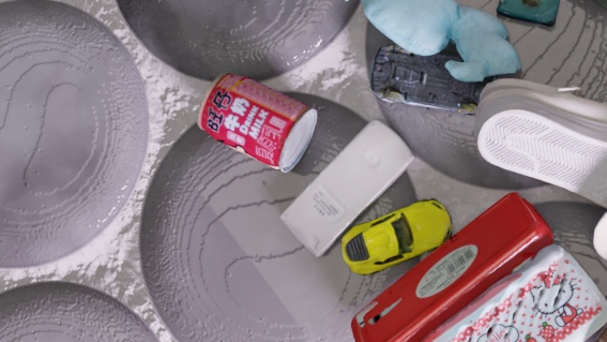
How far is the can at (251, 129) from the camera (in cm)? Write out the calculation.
Opposite edges: (207, 95), (308, 146)
Physical size parallel to the image plane ~ 10.6 cm
Size in the image = sqrt((308 - 207)**2 + (146 - 95)**2) = 113 px
Focal length ~ 980 px
Distance = focal length * physical size / size in the image = 980 * 10.6 / 113 = 91.9 cm
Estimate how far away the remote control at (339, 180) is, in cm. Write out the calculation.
Opposite edges: (398, 136), (297, 239)
Physical size parallel to the image plane ~ 13.5 cm
Size in the image = sqrt((398 - 297)**2 + (239 - 136)**2) = 144 px
Distance = focal length * physical size / size in the image = 980 * 13.5 / 144 = 91.9 cm
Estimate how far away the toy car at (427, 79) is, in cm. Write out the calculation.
Opposite edges: (370, 68), (483, 86)
Physical size parallel to the image plane ~ 10.7 cm
Size in the image = sqrt((483 - 370)**2 + (86 - 68)**2) = 114 px
Distance = focal length * physical size / size in the image = 980 * 10.7 / 114 = 92.0 cm
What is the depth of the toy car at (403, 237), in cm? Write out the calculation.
Opposite edges: (343, 258), (450, 216)
Physical size parallel to the image plane ~ 10.5 cm
Size in the image = sqrt((450 - 343)**2 + (258 - 216)**2) = 115 px
Distance = focal length * physical size / size in the image = 980 * 10.5 / 115 = 89.5 cm
